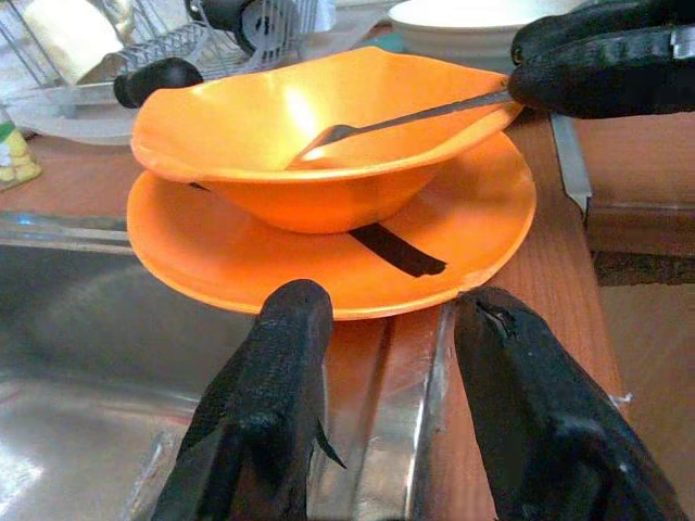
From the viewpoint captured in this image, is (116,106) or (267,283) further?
(116,106)

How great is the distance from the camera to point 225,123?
0.843 feet

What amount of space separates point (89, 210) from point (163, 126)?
12.9 centimetres

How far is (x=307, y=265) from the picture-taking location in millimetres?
203

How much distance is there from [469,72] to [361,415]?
19.2cm

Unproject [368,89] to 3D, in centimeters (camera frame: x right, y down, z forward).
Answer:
(1.1, -10.8, 27.5)

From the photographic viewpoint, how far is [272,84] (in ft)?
0.913

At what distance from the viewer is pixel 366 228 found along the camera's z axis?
22.0cm

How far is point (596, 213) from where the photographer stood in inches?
9.66

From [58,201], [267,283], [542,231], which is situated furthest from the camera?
[58,201]

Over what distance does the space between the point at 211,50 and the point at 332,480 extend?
50.3cm

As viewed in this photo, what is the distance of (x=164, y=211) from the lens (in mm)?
236

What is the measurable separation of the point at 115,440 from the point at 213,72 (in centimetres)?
36.4

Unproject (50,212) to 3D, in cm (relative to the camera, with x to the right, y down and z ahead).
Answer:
(-21.8, -3.6, 31.5)

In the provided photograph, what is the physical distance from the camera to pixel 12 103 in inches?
17.67

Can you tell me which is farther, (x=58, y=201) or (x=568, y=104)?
(x=58, y=201)

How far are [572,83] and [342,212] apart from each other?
9.8cm

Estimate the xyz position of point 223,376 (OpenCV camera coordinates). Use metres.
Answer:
(-0.021, 0.018, 0.071)

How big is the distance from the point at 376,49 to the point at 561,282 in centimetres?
19.0

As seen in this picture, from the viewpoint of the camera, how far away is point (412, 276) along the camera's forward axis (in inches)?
7.37

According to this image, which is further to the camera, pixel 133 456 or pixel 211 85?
pixel 133 456

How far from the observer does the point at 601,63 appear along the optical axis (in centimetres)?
14.4

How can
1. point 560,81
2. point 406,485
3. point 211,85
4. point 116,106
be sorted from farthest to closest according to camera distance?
point 116,106, point 211,85, point 560,81, point 406,485
